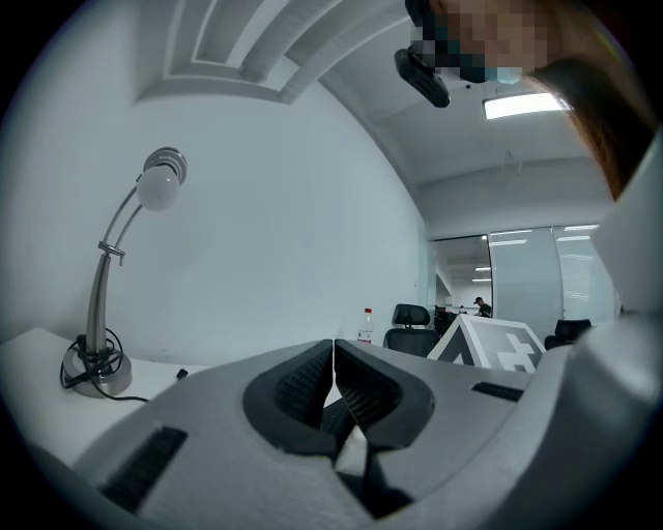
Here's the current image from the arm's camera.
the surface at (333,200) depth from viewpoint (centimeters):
74.1
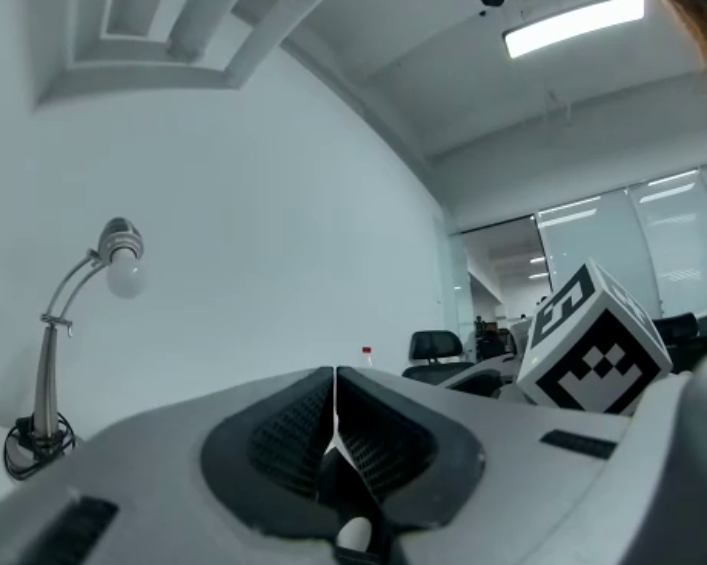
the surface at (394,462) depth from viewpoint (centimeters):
7.1
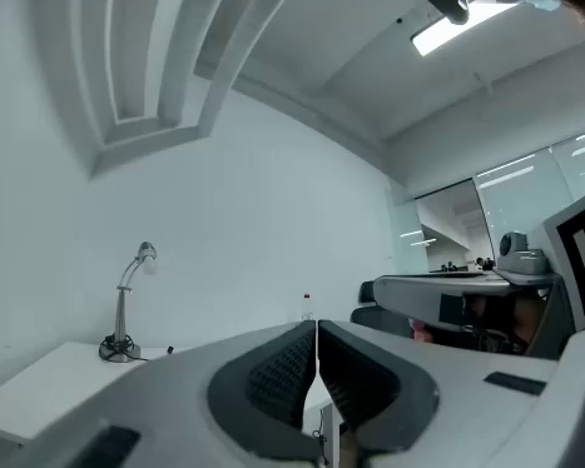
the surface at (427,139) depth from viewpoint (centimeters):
221.4
